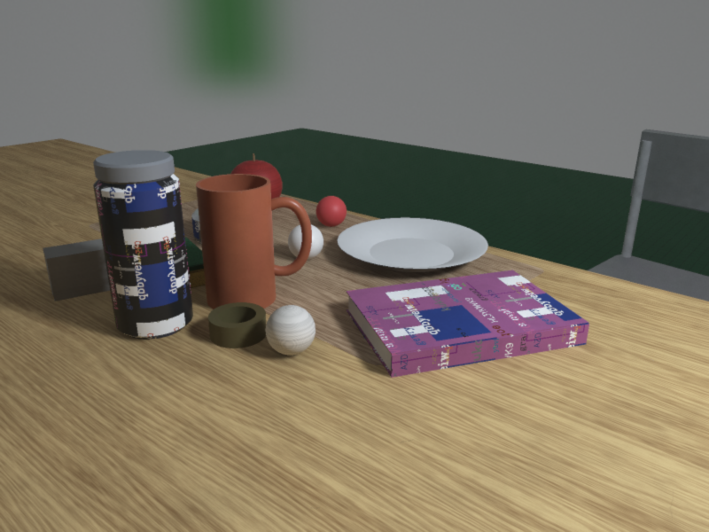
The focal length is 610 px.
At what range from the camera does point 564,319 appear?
19.89 inches

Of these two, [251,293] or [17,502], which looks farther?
[251,293]

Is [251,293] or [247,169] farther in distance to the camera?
[247,169]

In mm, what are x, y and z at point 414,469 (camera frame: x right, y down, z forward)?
(36, 123, 365)

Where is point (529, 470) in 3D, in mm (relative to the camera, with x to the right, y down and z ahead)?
(105, 123, 365)

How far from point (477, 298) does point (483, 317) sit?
0.126 ft

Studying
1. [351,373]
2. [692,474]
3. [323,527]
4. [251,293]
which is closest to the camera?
[323,527]

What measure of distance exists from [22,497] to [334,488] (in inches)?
6.93

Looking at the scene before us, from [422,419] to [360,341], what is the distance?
0.114 metres

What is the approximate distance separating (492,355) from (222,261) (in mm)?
246

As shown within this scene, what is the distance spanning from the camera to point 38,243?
28.74 inches

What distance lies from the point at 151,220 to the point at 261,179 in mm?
125

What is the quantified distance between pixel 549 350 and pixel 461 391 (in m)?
0.102

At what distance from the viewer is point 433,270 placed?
654mm

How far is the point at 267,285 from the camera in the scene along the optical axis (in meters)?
0.564

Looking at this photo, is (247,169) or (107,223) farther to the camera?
(247,169)

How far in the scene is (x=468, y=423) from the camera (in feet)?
1.337

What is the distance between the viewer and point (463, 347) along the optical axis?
46.9cm

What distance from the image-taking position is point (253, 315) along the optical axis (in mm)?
525

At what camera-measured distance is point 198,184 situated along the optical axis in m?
0.536

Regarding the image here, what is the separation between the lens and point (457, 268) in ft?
2.173

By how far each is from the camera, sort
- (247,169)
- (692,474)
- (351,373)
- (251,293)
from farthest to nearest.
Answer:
(247,169) > (251,293) > (351,373) > (692,474)

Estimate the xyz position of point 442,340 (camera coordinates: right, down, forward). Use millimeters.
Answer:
(69, 58, 472)
